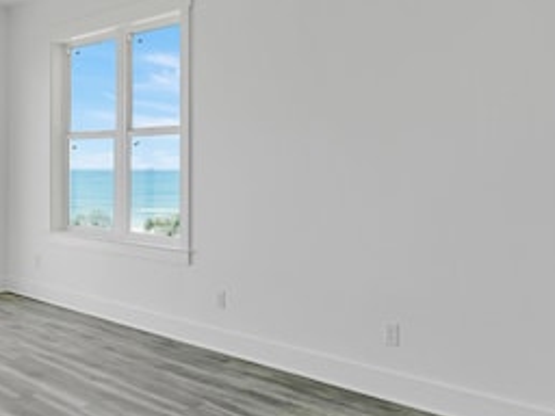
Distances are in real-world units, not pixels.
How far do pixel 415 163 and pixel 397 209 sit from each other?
254 mm

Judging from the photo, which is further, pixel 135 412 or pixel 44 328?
pixel 44 328

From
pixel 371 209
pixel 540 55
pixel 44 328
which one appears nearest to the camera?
pixel 540 55

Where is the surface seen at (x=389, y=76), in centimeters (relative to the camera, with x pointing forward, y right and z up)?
(352, 57, 69)

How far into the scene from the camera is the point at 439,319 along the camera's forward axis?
3.41 metres

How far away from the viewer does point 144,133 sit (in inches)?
195

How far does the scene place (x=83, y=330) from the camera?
479 centimetres

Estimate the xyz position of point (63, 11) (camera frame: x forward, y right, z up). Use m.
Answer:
(5.41, -1.84, 1.68)

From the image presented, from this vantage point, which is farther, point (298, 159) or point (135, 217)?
point (135, 217)

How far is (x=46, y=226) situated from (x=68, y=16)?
185cm

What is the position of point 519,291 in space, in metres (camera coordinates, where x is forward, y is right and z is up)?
(3.15, 1.08, -0.37)

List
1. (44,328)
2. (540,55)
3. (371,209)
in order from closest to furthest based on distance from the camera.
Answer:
(540,55)
(371,209)
(44,328)

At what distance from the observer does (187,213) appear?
14.9 ft

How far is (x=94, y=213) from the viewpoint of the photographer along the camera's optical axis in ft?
18.0

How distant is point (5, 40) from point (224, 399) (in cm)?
432

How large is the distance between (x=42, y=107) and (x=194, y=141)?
1.98 meters

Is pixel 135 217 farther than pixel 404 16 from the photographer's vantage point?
Yes

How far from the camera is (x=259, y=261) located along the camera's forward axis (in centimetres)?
415

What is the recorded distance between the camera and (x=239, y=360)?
4.20 meters

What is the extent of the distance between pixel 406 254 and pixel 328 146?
75 centimetres

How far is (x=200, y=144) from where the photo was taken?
4.47m

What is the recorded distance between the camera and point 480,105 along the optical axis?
3.23 meters

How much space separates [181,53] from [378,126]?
5.52 ft
